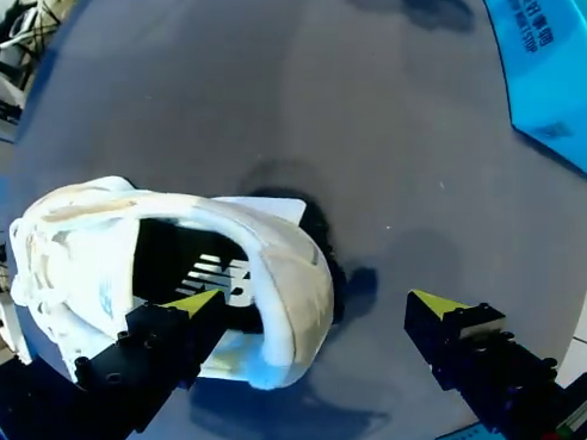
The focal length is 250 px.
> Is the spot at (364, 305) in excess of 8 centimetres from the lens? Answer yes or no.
yes
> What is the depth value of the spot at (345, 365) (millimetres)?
188 millimetres or so.
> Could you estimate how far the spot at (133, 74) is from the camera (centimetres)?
The depth is 17.2 centimetres.
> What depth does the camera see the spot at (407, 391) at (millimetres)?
About 191 millimetres.
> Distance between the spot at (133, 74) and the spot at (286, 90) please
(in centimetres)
The distance is about 15.3 centimetres.
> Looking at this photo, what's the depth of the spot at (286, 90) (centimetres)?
17.6 centimetres or so.
